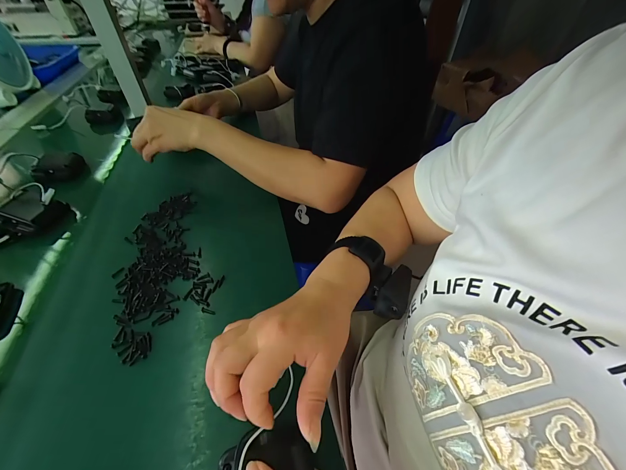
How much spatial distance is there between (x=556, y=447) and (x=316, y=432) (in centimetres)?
13.4

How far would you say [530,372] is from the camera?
0.15m

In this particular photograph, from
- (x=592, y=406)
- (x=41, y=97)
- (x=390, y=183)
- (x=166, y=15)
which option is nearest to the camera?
(x=592, y=406)

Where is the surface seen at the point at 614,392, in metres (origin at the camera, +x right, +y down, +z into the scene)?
(0.145, 0.076, 0.126)

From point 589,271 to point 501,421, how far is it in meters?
0.10

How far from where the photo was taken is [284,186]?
40.0 centimetres

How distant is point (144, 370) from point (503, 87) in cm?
198.0

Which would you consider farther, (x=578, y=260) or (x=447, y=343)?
(x=447, y=343)

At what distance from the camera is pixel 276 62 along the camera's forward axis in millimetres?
741

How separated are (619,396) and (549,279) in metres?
0.06

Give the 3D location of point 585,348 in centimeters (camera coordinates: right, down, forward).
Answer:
(13.6, 5.7, 13.2)

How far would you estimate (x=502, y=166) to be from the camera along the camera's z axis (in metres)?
0.20

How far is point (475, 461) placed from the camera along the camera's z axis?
0.17m

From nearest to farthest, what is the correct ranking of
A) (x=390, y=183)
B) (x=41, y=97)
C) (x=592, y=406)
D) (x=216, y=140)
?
(x=592, y=406) → (x=390, y=183) → (x=216, y=140) → (x=41, y=97)

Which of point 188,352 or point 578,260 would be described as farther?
point 188,352

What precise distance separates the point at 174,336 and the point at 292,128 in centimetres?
121.5

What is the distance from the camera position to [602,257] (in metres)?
0.14

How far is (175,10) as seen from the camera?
1.75 metres

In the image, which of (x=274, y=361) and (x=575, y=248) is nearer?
(x=575, y=248)

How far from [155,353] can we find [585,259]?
35.5 centimetres

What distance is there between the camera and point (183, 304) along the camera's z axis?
12.32 inches

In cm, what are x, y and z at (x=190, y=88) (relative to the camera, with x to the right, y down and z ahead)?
(-37.3, -44.4, 80.1)

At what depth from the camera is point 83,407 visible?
241 millimetres
